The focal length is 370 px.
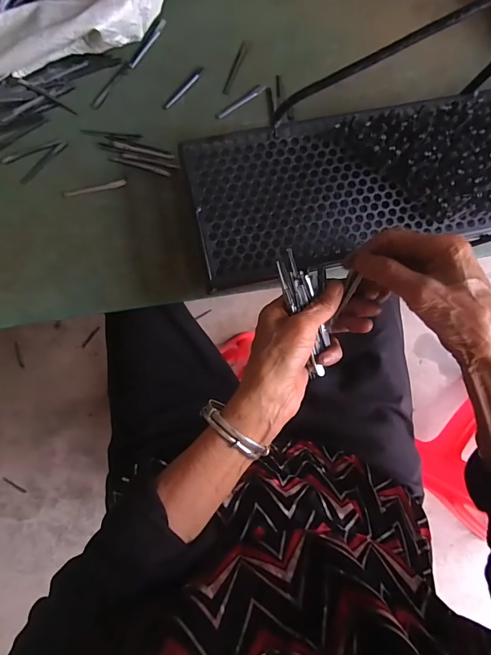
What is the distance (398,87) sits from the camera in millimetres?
449

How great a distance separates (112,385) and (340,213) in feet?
1.25

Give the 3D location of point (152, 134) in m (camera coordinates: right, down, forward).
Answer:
(-0.104, -0.216, 0.416)

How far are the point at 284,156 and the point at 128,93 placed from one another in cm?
20.1

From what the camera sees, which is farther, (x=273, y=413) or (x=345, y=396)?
(x=345, y=396)

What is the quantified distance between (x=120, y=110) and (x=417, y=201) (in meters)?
0.34

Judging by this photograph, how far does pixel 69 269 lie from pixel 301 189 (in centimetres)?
26.4

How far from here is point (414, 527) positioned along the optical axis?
39.2 centimetres

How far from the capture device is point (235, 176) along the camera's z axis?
1.190 feet

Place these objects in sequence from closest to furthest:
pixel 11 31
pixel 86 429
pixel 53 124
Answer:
pixel 11 31
pixel 53 124
pixel 86 429

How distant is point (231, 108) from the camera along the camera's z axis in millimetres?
424

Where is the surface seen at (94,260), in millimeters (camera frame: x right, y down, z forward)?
(-168, -75, 414)

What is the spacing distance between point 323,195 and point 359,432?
0.30m

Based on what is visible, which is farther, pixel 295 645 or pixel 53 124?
pixel 53 124

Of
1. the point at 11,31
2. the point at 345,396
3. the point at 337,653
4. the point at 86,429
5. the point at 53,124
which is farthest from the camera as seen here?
the point at 86,429

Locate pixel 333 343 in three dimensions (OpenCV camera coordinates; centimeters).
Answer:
(8.0, 1.4, 33.7)

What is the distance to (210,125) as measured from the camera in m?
0.42

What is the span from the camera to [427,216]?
14.75 inches

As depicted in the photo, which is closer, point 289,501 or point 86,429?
point 289,501

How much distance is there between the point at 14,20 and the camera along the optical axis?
349mm

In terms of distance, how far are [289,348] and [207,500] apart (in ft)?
0.45

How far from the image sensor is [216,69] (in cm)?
42.3

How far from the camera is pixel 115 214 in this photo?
0.41 metres
